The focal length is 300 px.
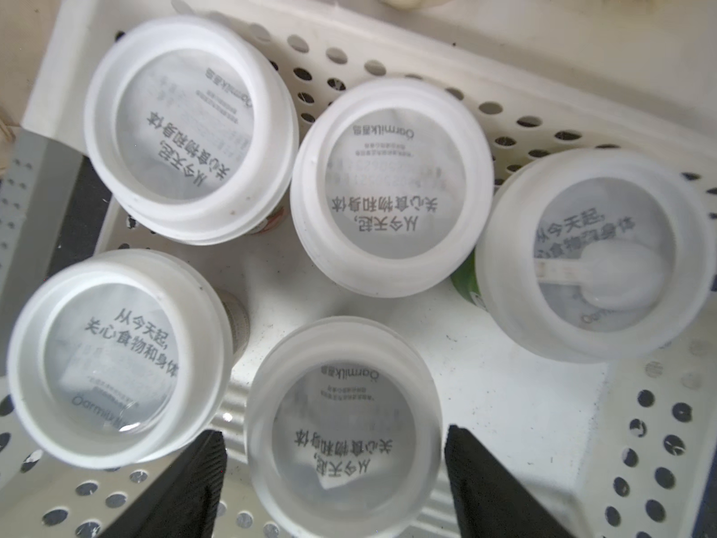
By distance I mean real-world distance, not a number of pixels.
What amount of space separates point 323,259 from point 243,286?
0.089 metres

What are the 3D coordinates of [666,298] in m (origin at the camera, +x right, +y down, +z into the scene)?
(0.102, 0.009, 0.109)

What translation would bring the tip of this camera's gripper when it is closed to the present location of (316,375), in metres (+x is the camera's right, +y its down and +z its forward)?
(-0.007, -0.020, 0.002)

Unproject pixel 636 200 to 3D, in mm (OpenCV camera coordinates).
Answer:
(95, -22, 111)

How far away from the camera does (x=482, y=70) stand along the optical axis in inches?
4.12

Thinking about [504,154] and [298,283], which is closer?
[504,154]

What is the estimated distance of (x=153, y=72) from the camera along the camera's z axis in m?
0.101

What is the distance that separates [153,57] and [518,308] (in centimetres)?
14.7

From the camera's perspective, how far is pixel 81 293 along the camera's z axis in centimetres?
9.5

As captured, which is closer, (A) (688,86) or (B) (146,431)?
(B) (146,431)

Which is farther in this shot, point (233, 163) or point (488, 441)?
point (488, 441)

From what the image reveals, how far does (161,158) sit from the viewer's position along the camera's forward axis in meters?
0.105

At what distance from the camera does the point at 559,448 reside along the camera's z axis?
184mm

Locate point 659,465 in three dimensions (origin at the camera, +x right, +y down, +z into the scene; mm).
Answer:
(141, 86, 152)

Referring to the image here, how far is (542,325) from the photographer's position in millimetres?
104

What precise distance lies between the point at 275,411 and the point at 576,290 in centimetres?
11.0

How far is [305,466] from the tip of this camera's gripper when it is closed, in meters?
0.014

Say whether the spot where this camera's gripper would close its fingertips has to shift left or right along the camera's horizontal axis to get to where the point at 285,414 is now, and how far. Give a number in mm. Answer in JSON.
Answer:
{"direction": "left", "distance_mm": 17}

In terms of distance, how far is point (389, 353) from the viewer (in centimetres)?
9.8

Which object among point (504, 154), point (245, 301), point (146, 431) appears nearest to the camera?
point (146, 431)

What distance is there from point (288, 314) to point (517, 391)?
141mm

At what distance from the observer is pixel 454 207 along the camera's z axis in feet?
0.352

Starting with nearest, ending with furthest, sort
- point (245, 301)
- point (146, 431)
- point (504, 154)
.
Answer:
point (146, 431), point (504, 154), point (245, 301)

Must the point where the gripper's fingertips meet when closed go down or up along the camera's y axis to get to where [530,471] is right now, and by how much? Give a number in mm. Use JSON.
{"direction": "down", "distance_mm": 59}

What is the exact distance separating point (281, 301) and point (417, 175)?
0.341 feet

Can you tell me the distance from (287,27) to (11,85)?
191 millimetres

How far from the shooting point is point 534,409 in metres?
0.184
